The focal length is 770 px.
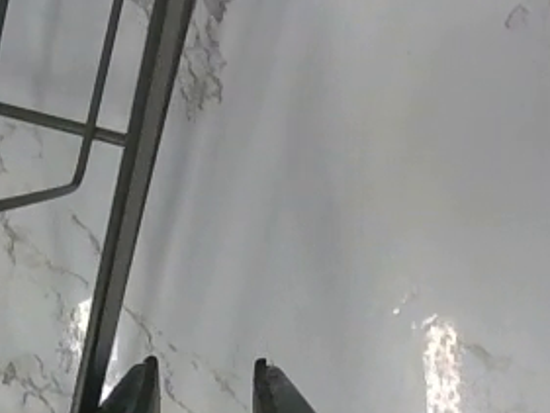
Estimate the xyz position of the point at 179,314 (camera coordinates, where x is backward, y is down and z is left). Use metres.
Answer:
(-0.224, 0.032, 0.029)

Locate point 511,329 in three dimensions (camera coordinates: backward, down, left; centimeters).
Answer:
(-21.8, 3.5, -6.6)

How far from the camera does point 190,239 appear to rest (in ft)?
0.731

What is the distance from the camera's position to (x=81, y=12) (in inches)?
8.68

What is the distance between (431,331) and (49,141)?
0.405 ft

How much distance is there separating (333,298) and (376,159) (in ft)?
0.134

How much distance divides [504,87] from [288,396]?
0.125 m

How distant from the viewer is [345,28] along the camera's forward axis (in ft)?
0.707

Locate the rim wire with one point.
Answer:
[151, 98]

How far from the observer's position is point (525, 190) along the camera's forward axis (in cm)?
21.5

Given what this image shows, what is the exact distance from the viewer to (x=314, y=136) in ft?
0.715

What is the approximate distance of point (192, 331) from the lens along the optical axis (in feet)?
0.737

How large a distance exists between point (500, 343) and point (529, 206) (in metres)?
0.039

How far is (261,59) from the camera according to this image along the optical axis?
218 millimetres

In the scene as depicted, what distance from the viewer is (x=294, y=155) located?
21.9 centimetres
